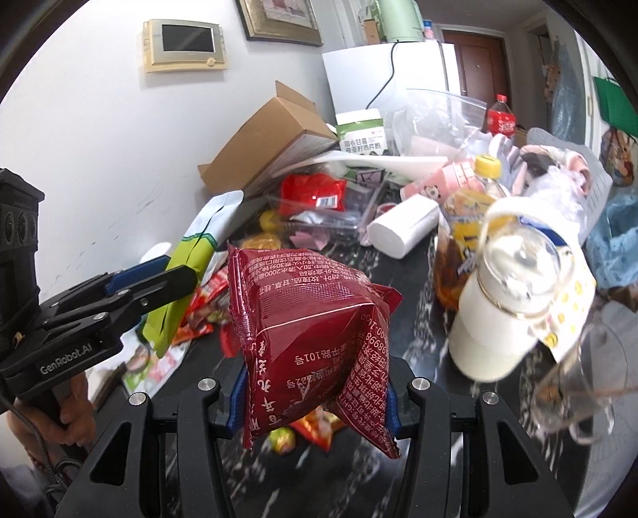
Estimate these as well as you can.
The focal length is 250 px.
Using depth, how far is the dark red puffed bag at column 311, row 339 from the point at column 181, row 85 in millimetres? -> Around 606mm, point to point.
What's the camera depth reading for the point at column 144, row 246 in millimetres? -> 406mm from the camera.
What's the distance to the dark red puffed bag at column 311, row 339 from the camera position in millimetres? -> Around 79mm.
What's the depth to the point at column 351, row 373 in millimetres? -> It's roughly 86mm from the lens.
